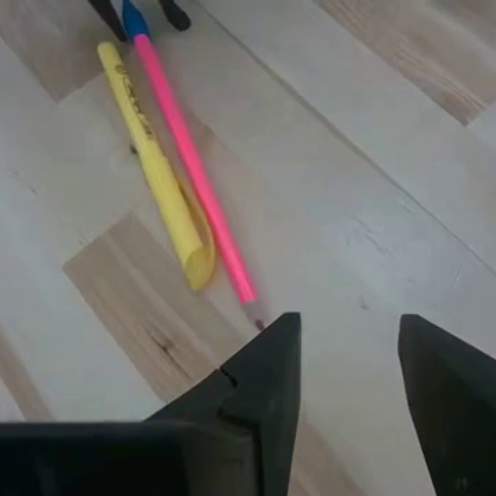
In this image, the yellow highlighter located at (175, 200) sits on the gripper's left.
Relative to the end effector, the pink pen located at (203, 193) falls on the left.
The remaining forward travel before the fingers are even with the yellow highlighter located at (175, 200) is 4 inches.
